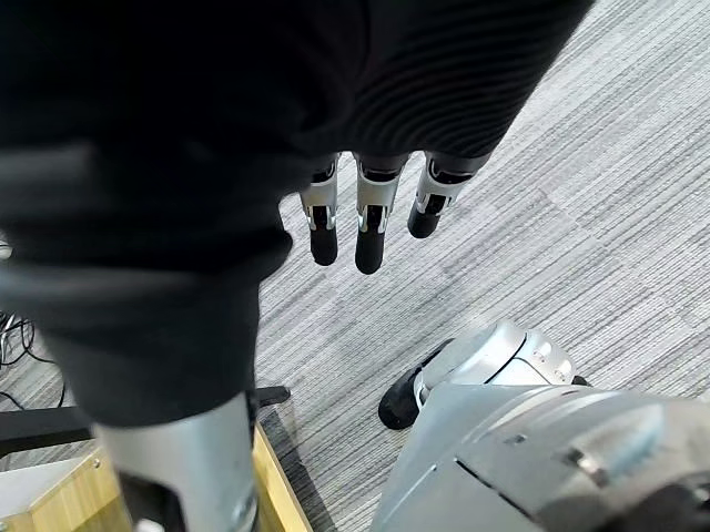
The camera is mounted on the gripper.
Which object, the spot at [689, 261] or the spot at [416, 109], has more distance to the camera?
Comparing the spot at [416, 109] and the spot at [689, 261], the more distant object is the spot at [689, 261].
how far away is the spot at [689, 261] from the spot at [416, 109]
Going straight from the spot at [416, 109] to the spot at [689, 261] covers 23.1 inches.
Checking: how far is the spot at [386, 457] from the spot at [143, 329]?
From the spot at [386, 457] to the spot at [143, 329] it is 21.7 inches.
Guess how far the spot at [385, 54] is from the lens.
The spot at [385, 54] lies at roughly 2.0 inches from the camera.
the depth at the spot at [605, 239]?
The spot at [605, 239] has a depth from the camera of 18.9 inches.
How much further away from here is the spot at [386, 457] than the spot at [143, 329]?
Relative to the camera, the spot at [386, 457] is deeper than the spot at [143, 329] by 18.6 inches.
From this vantage point, how far off is the spot at [445, 423]?
In camera coordinates, the spot at [445, 423] has a depth of 5.9 inches.
